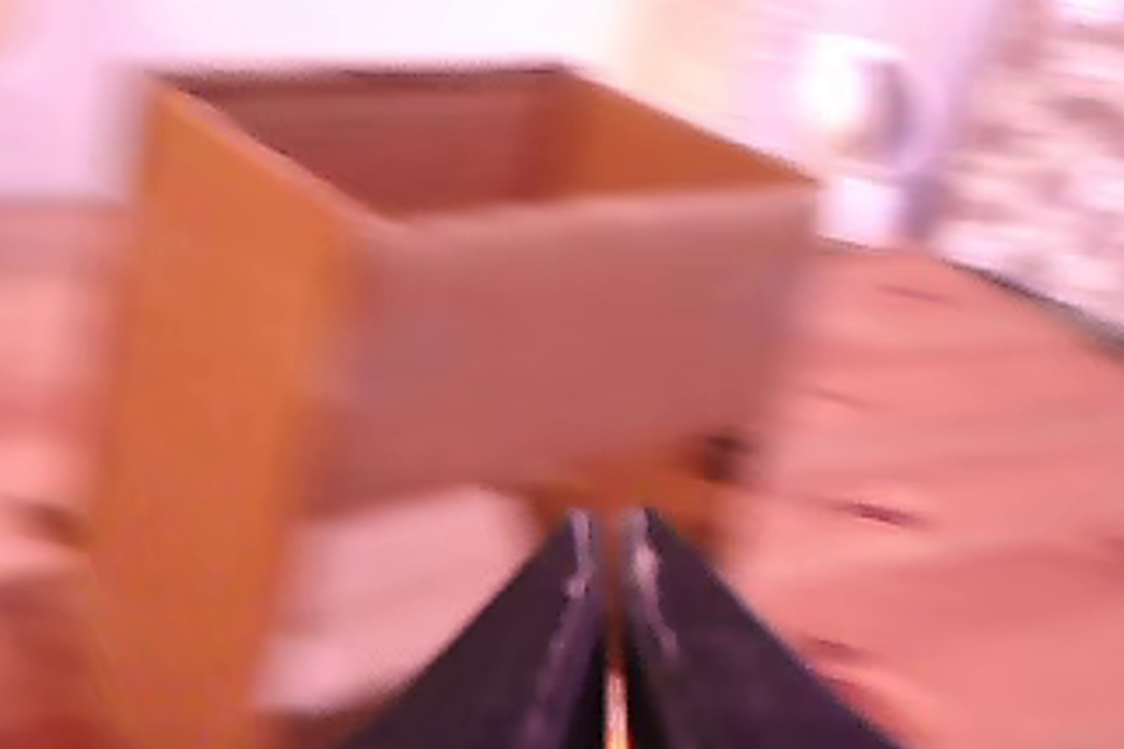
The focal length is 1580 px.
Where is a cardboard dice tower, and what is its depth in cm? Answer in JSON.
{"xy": [491, 278], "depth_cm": 34.3}
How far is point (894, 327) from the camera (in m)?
0.770
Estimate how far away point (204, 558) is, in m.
0.368
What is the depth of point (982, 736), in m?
0.474
